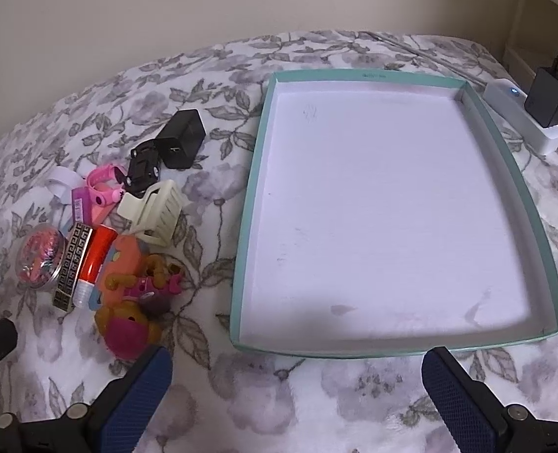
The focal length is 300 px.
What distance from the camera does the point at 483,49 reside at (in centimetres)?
38.4

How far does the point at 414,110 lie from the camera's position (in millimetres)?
291

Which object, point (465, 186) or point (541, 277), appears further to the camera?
point (465, 186)

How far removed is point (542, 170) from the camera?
0.759 feet

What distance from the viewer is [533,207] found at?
17.9 centimetres

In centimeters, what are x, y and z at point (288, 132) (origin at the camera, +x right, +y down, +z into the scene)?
(0.9, -9.4, 29.3)

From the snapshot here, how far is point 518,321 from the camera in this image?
0.527ft

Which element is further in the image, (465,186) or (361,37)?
(361,37)

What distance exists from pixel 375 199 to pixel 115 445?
22.9cm

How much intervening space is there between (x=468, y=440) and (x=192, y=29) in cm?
61.8

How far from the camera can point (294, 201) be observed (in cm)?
24.4

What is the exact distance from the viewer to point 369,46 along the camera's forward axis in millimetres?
392

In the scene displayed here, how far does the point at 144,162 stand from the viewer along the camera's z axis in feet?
0.886

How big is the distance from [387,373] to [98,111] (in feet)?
1.761

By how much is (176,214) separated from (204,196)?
30 mm

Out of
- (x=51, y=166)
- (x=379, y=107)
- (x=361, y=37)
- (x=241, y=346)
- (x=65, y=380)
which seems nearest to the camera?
(x=241, y=346)

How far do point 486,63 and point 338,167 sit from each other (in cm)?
37.7

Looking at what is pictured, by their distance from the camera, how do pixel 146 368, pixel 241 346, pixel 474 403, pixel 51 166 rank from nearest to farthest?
pixel 474 403, pixel 146 368, pixel 241 346, pixel 51 166

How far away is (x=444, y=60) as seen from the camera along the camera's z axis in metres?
0.363

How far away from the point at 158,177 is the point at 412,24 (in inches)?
19.78

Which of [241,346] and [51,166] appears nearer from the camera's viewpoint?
[241,346]

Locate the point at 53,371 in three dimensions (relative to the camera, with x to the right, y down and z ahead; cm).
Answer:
(-20.6, 12.1, 19.2)

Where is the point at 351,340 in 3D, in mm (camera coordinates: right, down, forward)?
(46, 72, 179)
